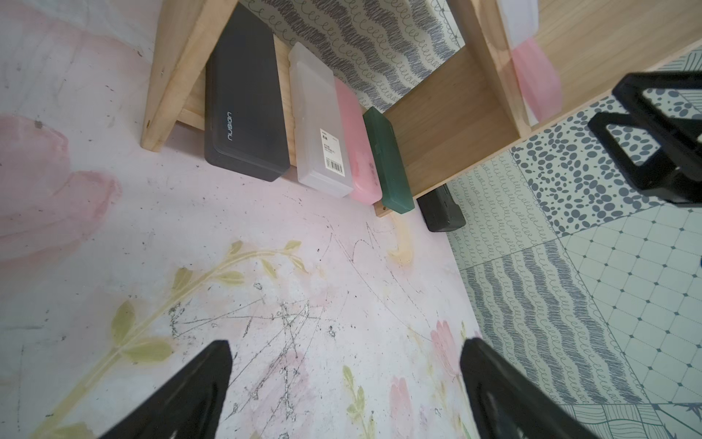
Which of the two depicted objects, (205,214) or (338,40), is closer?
(205,214)

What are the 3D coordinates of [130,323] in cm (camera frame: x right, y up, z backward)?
(-15.6, -7.5, -17.7)

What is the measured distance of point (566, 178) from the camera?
2.289ft

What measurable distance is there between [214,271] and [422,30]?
54.7 cm

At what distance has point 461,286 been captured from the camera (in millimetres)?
723

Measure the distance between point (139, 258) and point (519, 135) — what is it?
46.7 cm

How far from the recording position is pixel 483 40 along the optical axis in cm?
21.7

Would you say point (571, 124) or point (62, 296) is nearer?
point (62, 296)

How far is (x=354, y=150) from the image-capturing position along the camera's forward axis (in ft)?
1.183

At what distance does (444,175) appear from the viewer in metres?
0.430

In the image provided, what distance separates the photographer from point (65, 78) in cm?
20.7

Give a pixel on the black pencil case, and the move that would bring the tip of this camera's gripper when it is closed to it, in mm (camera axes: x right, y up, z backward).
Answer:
(244,96), offset (-94, 151, -130)

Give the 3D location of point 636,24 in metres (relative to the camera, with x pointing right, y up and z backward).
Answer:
(0.353, 0.214, -0.297)

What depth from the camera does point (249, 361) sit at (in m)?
0.226

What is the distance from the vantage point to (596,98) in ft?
1.039

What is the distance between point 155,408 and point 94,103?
0.882ft

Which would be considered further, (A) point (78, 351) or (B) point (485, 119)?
(B) point (485, 119)

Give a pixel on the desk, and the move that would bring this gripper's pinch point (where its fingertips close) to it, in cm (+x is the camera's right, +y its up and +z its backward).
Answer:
(265, 284), offset (-8.8, -2.2, -17.4)

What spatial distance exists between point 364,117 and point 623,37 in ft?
1.165
